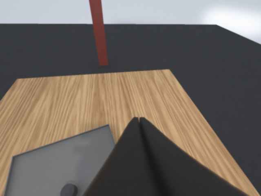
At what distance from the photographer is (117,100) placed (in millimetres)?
464

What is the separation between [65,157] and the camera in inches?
12.29

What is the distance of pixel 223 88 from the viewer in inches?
73.14

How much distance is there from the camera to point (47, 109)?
16.48 inches

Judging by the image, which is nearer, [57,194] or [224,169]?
[57,194]

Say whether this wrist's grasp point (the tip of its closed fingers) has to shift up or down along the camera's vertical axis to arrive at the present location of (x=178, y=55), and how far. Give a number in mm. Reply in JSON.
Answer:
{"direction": "up", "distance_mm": 969}

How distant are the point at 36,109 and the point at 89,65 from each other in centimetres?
188.3

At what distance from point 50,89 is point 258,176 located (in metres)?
1.76

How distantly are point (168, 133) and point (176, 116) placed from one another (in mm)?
84

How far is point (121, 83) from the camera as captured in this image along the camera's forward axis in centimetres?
54.0

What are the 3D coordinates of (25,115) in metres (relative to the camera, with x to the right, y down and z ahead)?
(-0.363, 0.061, 0.396)

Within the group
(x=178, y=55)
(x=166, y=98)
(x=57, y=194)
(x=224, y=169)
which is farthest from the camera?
(x=178, y=55)

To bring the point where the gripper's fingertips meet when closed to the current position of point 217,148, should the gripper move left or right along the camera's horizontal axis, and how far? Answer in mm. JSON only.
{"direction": "right", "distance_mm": 258}

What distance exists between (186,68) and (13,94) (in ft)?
7.95

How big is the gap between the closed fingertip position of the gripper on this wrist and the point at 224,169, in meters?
0.36

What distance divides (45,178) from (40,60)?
2.56m

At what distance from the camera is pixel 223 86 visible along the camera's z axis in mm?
1908

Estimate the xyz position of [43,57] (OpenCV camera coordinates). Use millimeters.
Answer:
(-1685, -777, 2222)

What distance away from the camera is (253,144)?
124.2 centimetres

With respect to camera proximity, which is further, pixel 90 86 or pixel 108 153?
pixel 90 86

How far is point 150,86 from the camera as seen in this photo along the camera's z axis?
53.6 cm

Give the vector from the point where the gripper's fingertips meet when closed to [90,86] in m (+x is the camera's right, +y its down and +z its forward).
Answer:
(-0.186, -0.075, 0.404)

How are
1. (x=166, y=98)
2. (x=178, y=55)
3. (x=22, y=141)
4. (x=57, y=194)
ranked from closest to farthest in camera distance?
(x=57, y=194) < (x=22, y=141) < (x=166, y=98) < (x=178, y=55)

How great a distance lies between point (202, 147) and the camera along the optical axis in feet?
1.16

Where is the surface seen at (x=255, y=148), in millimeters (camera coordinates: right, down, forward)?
(1323, 529, 1215)

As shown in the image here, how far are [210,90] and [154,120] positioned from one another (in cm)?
184.5

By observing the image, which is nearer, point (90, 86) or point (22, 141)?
point (22, 141)
